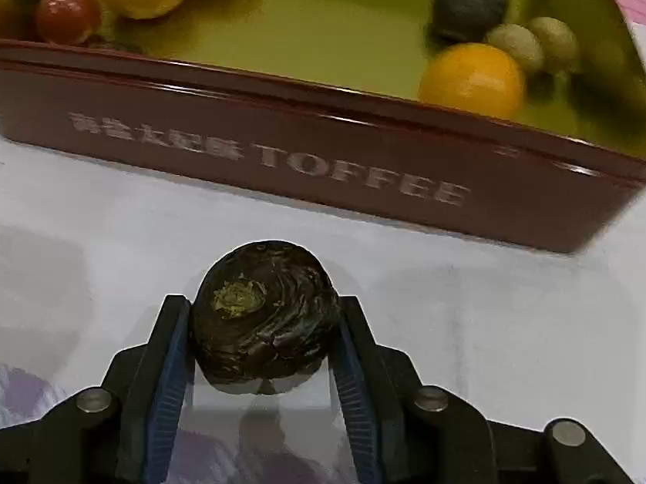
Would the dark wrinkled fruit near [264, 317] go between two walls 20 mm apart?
no
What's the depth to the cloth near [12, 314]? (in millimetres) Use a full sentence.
Relative to the camera, the cloth near [12, 314] sits at a depth of 132 mm.
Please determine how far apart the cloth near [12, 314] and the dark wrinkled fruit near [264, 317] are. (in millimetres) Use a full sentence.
From the cloth near [12, 314] to the dark wrinkled fruit near [264, 317] it is 84 mm.
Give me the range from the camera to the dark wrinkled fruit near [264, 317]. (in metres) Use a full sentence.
From where the picture was taken, the dark wrinkled fruit near [264, 317] is about 0.10 m away.
